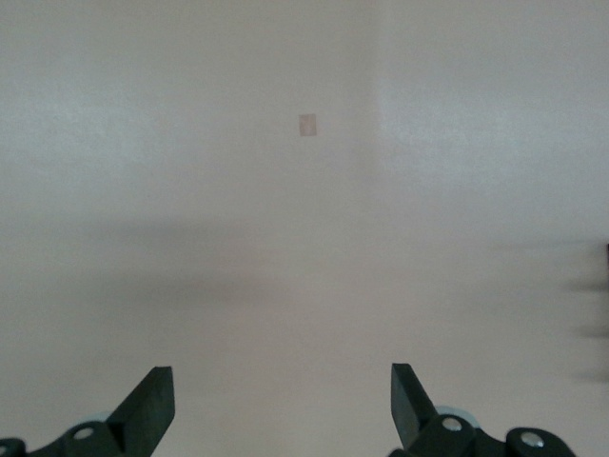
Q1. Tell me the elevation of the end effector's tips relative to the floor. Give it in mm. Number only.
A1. 384

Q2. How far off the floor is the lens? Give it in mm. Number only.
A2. 537

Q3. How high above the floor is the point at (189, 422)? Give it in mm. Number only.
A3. 0

